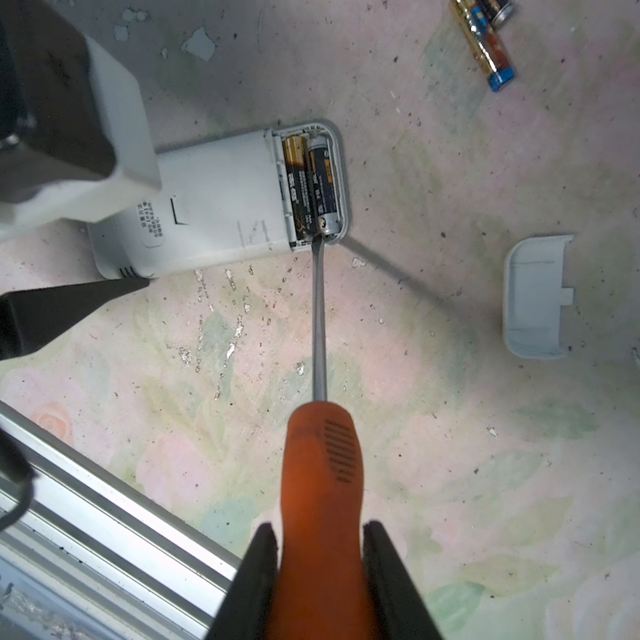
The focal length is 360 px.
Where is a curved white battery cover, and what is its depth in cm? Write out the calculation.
Pixel: (536, 294)
Edge pixels: (504, 297), (573, 297)
Apparent size = 573 − 504 = 69 px
Actual size ≈ 3.4 cm
Distance = focal length × actual size ÷ apparent size = 360 × 3.4 ÷ 69 = 17.7 cm
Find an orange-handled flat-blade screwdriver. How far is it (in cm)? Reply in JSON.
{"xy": [322, 605], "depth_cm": 6.6}
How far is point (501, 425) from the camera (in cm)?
19.8
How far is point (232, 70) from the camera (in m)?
0.182
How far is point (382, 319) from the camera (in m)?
0.195
